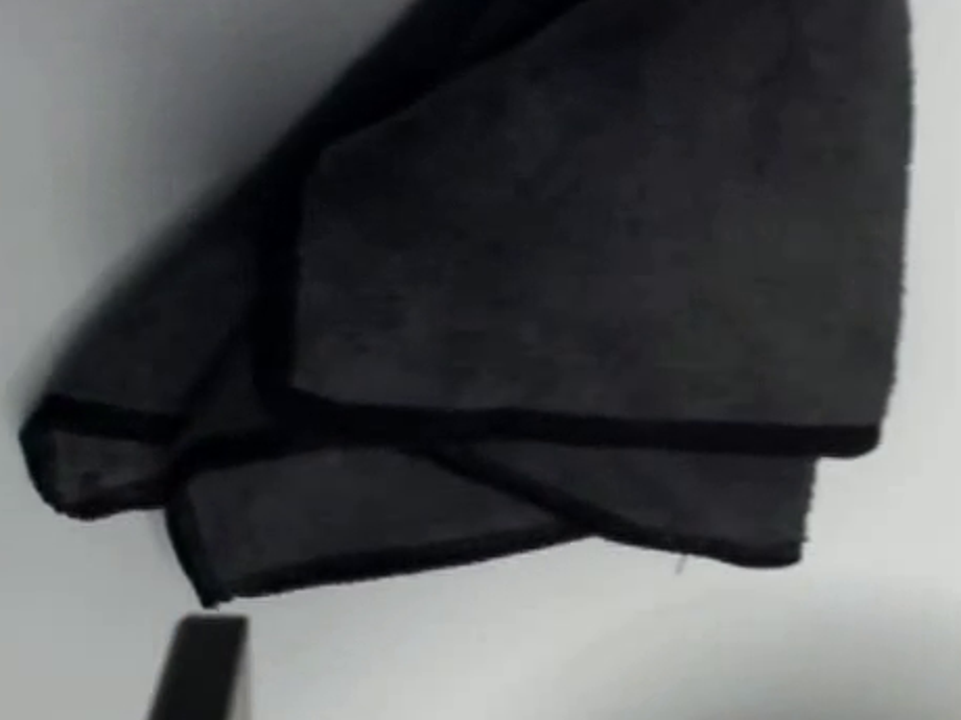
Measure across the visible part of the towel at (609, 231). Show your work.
Real size: about 11.7 cm
Edge pixels: (399, 20), (834, 458)
Size in pixels = sqrt((834 - 399)^2 + (458 - 20)^2) = 617 px
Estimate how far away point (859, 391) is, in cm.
28.1
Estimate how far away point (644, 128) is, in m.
0.253
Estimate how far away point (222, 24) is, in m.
0.293
